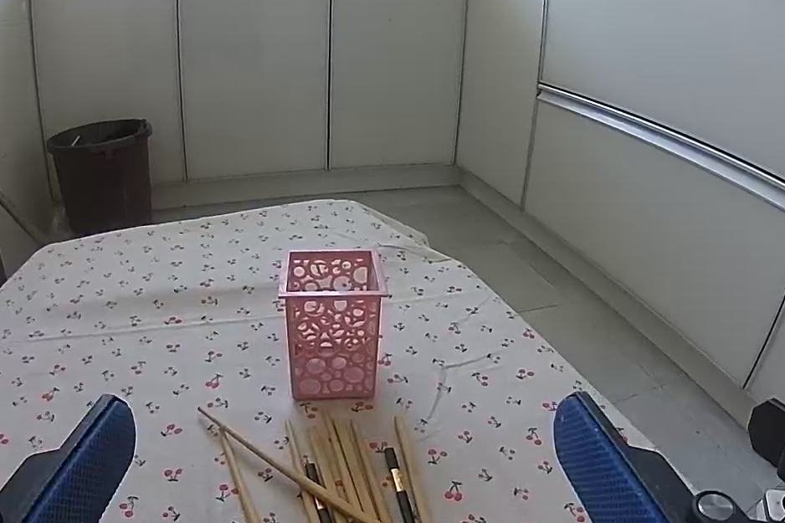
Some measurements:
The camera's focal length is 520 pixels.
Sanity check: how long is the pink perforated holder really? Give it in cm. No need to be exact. 12 cm
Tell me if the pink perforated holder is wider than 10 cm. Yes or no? no
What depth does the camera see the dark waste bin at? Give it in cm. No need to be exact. 102 cm
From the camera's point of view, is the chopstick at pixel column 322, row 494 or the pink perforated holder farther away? the pink perforated holder
